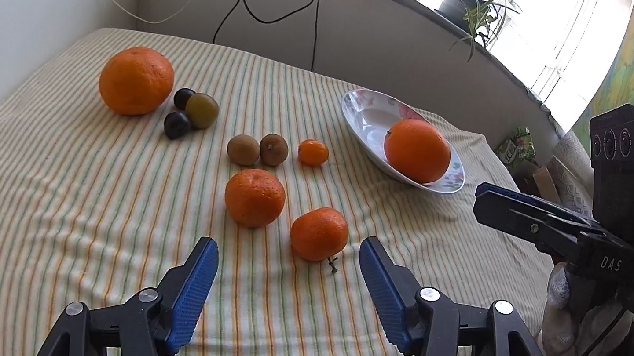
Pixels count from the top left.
the tiny mandarin at column 320, row 233 how wide
Use millimetres. 38 millimetres
What's the as-the-crow-flies distance from the plate at column 371, row 114 to the large orange at column 137, row 78, in millimetres? 275 millimetres
